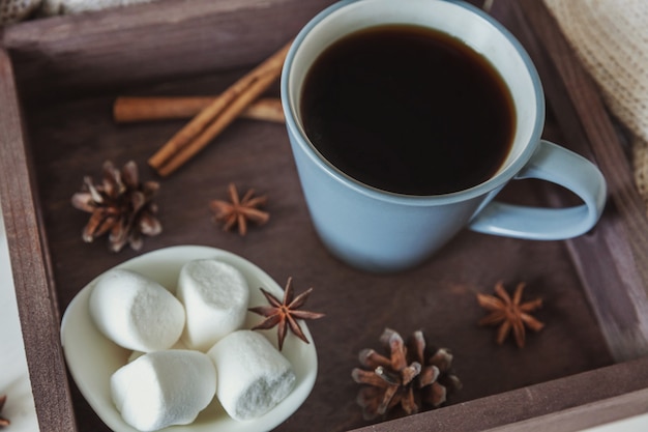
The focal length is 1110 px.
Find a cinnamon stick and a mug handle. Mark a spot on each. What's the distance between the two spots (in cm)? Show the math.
Cinnamon stick: pixel (187, 109), depth: about 43.8 cm
Mug handle: pixel (549, 218), depth: about 39.6 cm
Difference across the image: about 14.1 cm
Depth difference = 43.8 - 39.6 = 4.2 cm
Straight-line distance = sqrt(difference across the image^2 + depth difference^2) = sqrt(14.1^2 + 4.2^2) = 14.7 cm
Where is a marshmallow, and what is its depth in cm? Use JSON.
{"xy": [136, 311], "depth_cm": 36.4}
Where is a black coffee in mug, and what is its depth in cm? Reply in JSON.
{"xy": [408, 110], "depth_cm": 39.0}
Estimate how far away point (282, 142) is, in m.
0.440
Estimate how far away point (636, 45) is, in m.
0.418
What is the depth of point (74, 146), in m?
0.430
